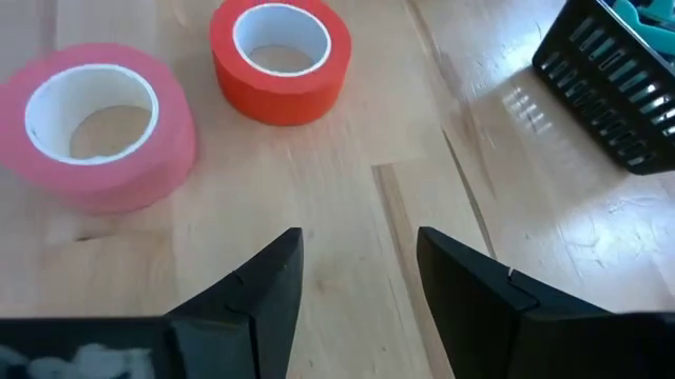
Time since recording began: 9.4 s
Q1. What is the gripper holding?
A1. The gripper isn't holding anything.

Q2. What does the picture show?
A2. A black gripper is above a light wooden table with a pink tape roll, a red-orange tape roll and a black slotted basket holding something teal.

Q3. How far is the spot at 306,98 away from the pink tape roll near 100,125? In millimetres, please.
A3. It comes to 88 mm.

Q4. Work out how far the pink tape roll near 100,125 is from the camera's viewpoint. In millimetres, please.
A4. Estimated at 144 mm.

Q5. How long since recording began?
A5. 9.4 seconds

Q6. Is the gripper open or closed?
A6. The gripper is open.

Q7. For this image, determine the depth of the spot at 59,212. In millimetres, please.
A7. Somewhere near 129 mm.

